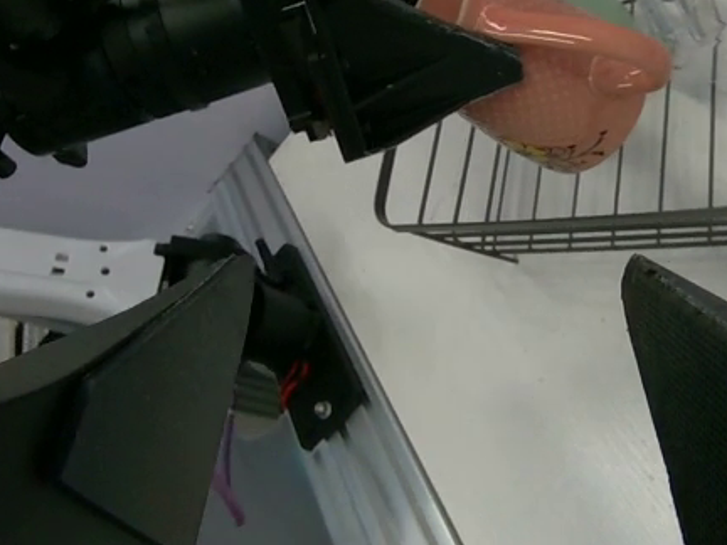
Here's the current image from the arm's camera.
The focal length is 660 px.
### Which vertical edge of the frame is not the closest one to the salmon-pink mug, right or left?
left

### If I pad the canvas so the rack located at (707, 172) ends up centred, which side needs no padding, right or left?
left

